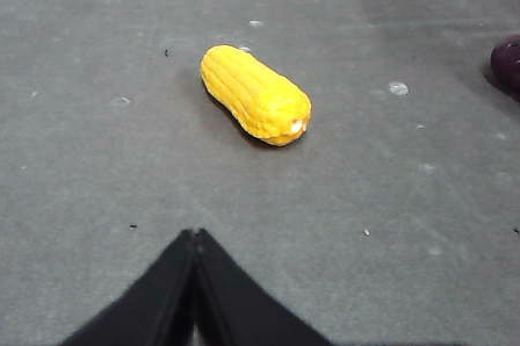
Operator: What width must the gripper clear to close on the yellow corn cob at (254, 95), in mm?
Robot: Approx. 48 millimeters
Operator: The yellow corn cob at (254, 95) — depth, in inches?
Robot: Approx. 14.4 inches
